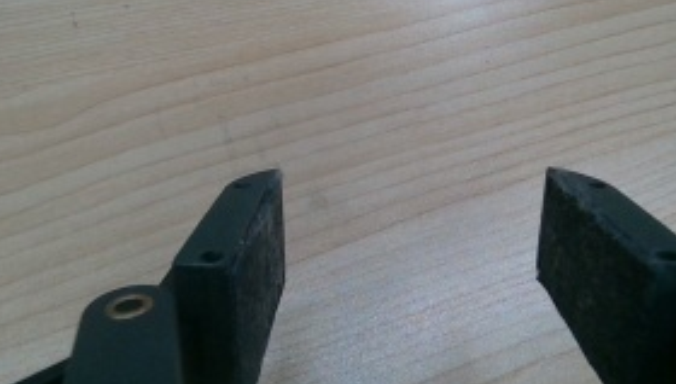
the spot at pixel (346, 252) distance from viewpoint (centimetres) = 14.6
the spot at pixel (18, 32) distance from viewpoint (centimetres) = 18.7
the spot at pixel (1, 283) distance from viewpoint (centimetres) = 14.0
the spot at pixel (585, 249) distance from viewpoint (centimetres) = 8.4
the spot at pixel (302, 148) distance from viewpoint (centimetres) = 16.4
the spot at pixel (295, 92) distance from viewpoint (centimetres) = 17.5
